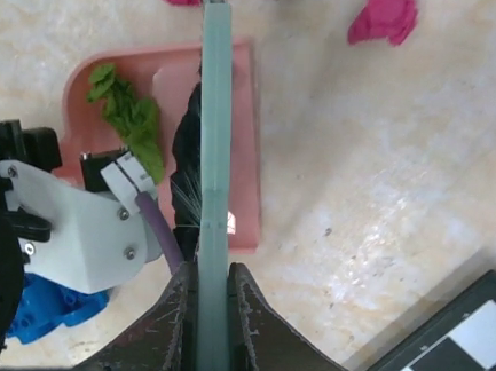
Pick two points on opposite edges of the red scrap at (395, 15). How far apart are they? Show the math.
Actual size ≈ 3.4 cm
Edges: (359, 14), (416, 16)
Apparent size = √((416 - 359)² + (16 - 14)²) = 57 px
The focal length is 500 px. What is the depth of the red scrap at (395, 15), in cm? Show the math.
Depth = focal length × actual size / apparent size = 500 × 3.4 / 57 = 29.8 cm
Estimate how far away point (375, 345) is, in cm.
36.2
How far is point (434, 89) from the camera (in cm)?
30.9
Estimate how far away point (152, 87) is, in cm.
34.8
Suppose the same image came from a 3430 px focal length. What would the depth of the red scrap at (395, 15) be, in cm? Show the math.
Depth = focal length × actual size / apparent size = 3430 × 3.4 / 57 = 204.6 cm
